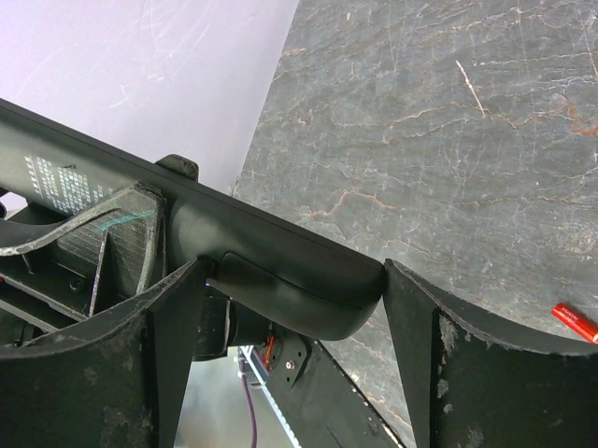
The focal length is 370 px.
> Give the horizontal offset in the image from the fingertips to the red-orange battery @ x=574, y=319. A rough figure will do.
Seen from the wrist camera, the red-orange battery @ x=574, y=319 is offset from the fingertips by 18 centimetres to the right.
> Range to the red-orange battery @ x=574, y=319? A rough figure will do.
Seen from the camera, the red-orange battery @ x=574, y=319 lies at a depth of 23 centimetres.
